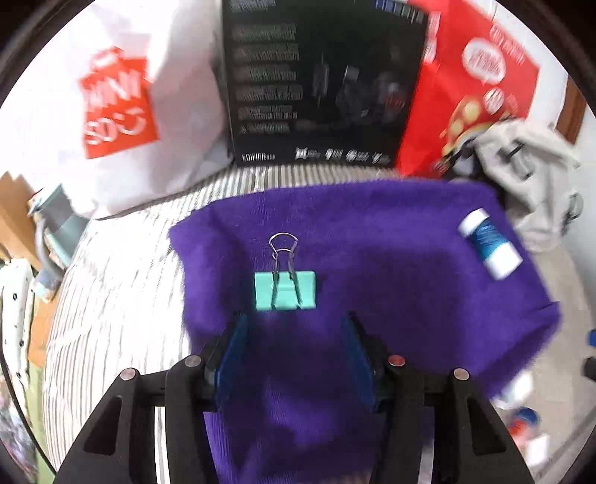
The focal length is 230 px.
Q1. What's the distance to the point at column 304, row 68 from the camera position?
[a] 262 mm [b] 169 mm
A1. [b] 169 mm

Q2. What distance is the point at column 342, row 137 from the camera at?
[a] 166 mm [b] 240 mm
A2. [b] 240 mm

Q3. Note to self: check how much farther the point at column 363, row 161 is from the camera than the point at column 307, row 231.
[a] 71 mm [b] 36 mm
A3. [a] 71 mm

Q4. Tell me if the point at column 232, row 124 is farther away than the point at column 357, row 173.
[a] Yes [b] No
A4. [b] No

